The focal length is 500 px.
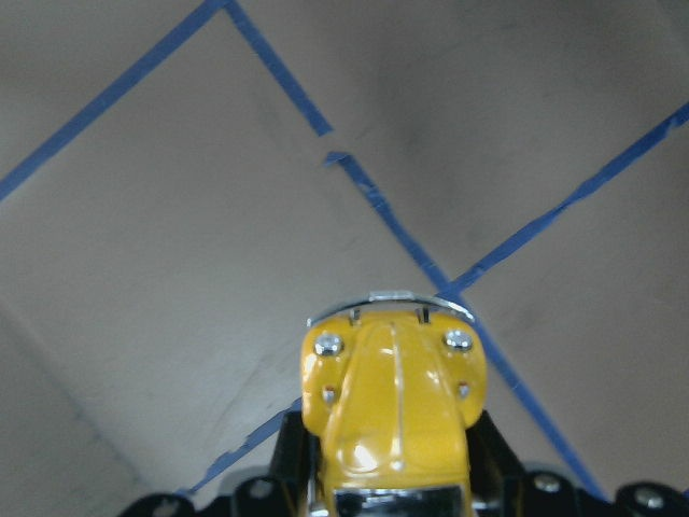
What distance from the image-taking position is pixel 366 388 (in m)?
0.125

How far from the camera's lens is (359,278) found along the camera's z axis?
0.338 m

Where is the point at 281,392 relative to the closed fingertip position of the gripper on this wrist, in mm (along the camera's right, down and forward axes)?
(-60, 37, 192)

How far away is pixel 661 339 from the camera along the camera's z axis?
352mm

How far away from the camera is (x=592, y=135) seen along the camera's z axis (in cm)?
32.4

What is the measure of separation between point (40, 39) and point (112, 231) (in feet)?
0.409

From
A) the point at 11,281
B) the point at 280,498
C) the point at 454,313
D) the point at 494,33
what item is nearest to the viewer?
the point at 280,498

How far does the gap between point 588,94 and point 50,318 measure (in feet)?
1.268

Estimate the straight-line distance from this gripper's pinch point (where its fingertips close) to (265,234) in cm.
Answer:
19.8

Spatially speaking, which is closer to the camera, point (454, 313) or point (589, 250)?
point (454, 313)

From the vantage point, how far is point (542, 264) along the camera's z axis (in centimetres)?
34.0

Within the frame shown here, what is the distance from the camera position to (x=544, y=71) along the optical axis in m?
0.316

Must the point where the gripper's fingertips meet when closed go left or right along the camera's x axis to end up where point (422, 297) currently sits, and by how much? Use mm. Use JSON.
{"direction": "right", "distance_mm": 36}

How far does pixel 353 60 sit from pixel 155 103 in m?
0.128

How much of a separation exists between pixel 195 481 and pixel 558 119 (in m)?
0.357

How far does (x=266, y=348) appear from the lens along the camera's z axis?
345 mm

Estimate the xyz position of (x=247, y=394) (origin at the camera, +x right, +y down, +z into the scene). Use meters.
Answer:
(-0.073, 0.099, 0.351)

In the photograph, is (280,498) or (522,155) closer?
(280,498)

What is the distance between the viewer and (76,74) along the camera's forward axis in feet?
1.017

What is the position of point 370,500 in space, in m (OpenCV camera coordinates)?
(0.005, 0.059, 0.119)

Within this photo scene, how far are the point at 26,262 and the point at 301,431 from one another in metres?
0.280

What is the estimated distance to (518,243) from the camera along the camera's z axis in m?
0.336

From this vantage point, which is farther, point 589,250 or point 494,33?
point 589,250

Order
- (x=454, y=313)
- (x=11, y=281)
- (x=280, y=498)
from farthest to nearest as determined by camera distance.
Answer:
1. (x=11, y=281)
2. (x=454, y=313)
3. (x=280, y=498)

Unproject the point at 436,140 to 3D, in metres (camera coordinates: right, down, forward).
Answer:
(0.055, -0.074, 0.322)

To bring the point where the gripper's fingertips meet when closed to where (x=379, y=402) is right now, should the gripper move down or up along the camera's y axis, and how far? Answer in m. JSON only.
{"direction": "up", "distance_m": 0.023}

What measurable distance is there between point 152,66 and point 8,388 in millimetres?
243
